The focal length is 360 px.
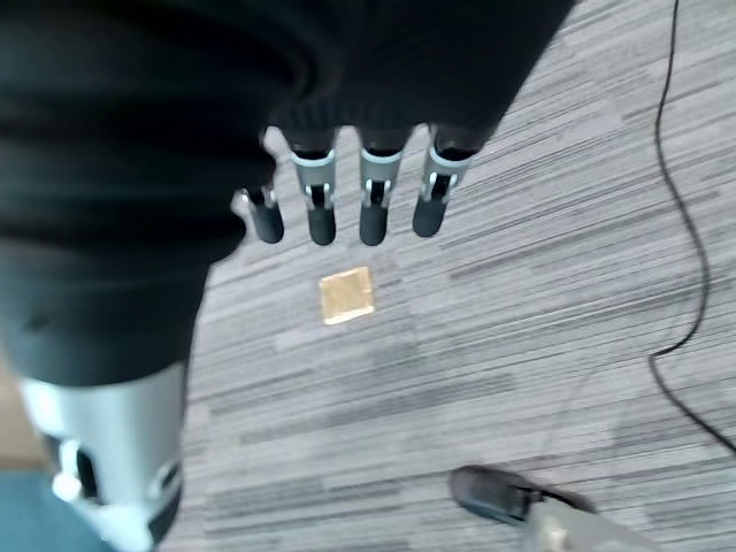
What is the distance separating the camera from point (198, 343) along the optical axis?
81.9 centimetres

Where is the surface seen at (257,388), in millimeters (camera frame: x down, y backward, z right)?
(189, -724, -187)

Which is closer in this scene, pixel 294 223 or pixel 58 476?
pixel 58 476

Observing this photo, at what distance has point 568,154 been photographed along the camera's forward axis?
64.8 cm

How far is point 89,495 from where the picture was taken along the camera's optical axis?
0.237 feet

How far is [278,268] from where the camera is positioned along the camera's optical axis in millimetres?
806

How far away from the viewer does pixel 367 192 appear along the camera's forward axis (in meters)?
0.157

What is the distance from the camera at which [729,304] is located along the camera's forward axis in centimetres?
50.1

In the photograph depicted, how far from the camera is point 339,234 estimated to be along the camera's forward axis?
775 mm

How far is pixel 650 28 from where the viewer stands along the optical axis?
671 millimetres

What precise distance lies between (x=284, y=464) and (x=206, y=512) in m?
0.182

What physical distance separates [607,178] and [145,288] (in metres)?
0.744

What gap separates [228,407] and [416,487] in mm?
394

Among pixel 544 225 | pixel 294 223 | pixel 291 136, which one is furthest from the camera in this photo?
pixel 294 223

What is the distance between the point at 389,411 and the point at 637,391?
0.359m

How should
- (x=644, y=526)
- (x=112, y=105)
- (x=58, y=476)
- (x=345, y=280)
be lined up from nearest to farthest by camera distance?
(x=112, y=105)
(x=58, y=476)
(x=644, y=526)
(x=345, y=280)

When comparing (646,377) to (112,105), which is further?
(646,377)

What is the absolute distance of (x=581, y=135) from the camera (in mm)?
652

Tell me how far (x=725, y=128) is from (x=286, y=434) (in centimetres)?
89.4

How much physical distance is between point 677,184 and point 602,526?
51.7cm

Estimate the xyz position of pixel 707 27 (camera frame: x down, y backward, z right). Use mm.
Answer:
(-481, -631, 644)

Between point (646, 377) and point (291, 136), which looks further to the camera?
point (646, 377)

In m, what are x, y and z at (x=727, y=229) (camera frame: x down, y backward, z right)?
(-0.094, -0.528, 0.554)
